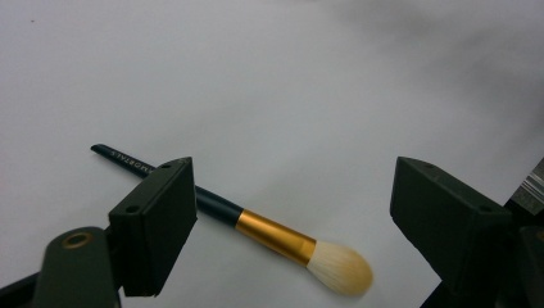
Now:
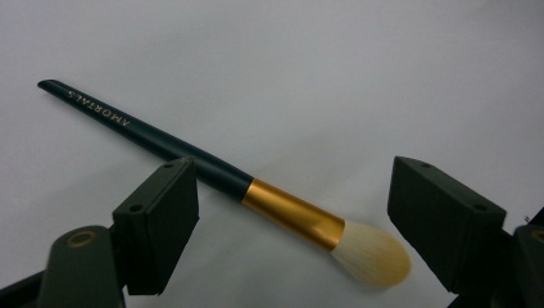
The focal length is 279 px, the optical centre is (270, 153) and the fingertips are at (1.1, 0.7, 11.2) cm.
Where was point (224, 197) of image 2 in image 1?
[221, 225]
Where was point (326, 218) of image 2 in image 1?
[301, 238]
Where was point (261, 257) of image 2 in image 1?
[250, 274]
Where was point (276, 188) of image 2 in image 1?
[262, 216]
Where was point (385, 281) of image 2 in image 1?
[353, 289]
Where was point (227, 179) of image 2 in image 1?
[223, 210]
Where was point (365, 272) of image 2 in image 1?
[334, 279]
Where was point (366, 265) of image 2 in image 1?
[334, 272]
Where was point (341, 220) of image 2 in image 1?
[313, 239]
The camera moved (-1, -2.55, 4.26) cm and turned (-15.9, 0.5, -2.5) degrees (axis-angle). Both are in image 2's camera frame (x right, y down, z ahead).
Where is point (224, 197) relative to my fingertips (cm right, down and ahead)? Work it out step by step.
Match in image 1: (221, 225)
Lens distortion: small
Without the rotation = (221, 225) rotated by (15.9, -0.5, 2.5) degrees = (219, 144)
Parallax in y = 144 - 197 = -53 px
Pixels from centre = 144 - 153 = -9 px
Depth = (focal length · move down - pixels from centre · move ahead) / parallax = (279 · (-2.55) - (-9) · 4.26) / (-53) = (-711.45 - (-38.34)) / (-53) = -673.11 / (-53) = 12.7 cm
Right of the camera = (x - centre x) · depth / focal length = (224 - 270) · 12.7 / 279 = -2.1 cm
Down from the camera = (y - centre y) · depth / focal length = (197 - 153) · 12.7 / 279 = 2.0 cm
From the fingertips = (right, down, depth) - fingertips = (-2.1, 2.0, 12.7) - (1.1, 0.7, 11.2) = (-3.2, 1.3, 1.5) cm
Between the fingers? maybe
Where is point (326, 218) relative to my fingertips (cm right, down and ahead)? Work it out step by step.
Match in image 1: (301, 238)
Lens distortion: small
Without the rotation = (301, 238) rotated by (15.9, -0.5, 2.5) degrees = (295, 159)
Parallax in y = 159 - 218 = -59 px
Pixels from centre = 159 - 153 = 6 px
Depth = (focal length · move down - pixels from centre · move ahead) / parallax = (279 · (-2.55) - 6 · 4.26) / (-59) = (-711.45 - 25.56) / (-59) = -737.01 / (-59) = 12.5 cm
Right of the camera = (x - centre x) · depth / focal length = (326 - 270) · 12.5 / 279 = 2.5 cm
Down from the camera = (y - centre y) · depth / focal length = (218 - 153) · 12.5 / 279 = 2.9 cm
From the fingertips = (right, down, depth) - fingertips = (2.5, 2.9, 12.5) - (1.1, 0.7, 11.2) = (1.4, 2.2, 1.3) cm
Between the fingers? no
